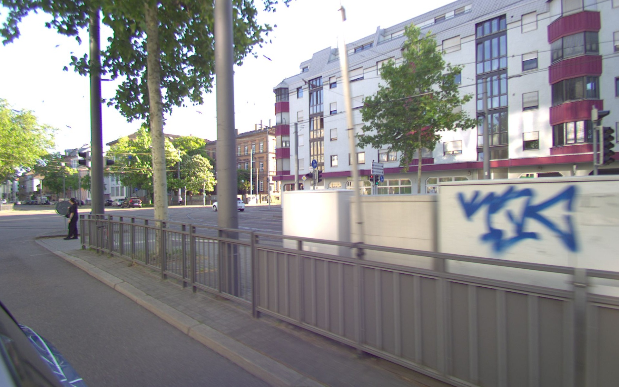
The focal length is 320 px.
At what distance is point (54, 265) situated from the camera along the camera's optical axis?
825 cm

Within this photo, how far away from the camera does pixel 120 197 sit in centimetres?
7820

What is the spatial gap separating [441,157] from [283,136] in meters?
18.9

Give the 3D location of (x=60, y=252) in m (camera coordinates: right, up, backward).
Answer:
(-7.99, -1.90, -10.51)

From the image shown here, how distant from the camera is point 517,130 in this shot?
76.4 feet

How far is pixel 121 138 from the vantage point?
2435 inches

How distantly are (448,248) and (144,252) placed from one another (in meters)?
9.63

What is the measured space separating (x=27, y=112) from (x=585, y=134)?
91.6 metres

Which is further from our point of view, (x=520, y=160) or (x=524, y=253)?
(x=520, y=160)

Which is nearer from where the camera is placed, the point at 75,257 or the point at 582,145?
the point at 75,257

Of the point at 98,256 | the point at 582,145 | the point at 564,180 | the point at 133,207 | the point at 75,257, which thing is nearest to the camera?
the point at 98,256

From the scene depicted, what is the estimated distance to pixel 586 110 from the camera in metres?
20.2

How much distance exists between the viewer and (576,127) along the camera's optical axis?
2063 cm

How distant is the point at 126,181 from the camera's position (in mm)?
62842

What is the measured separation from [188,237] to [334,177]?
94.6 ft

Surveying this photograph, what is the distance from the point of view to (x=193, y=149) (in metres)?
71.6

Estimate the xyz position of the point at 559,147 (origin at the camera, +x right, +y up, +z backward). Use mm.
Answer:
(16987, 2915, -21441)

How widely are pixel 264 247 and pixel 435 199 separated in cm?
2073

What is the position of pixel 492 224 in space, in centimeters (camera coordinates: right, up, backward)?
(126, -21, -215)

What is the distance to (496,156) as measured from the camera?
25157 millimetres

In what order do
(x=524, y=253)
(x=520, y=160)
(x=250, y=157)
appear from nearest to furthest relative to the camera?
(x=524, y=253)
(x=520, y=160)
(x=250, y=157)

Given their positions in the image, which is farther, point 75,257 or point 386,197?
point 386,197

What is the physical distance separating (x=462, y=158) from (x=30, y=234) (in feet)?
95.2
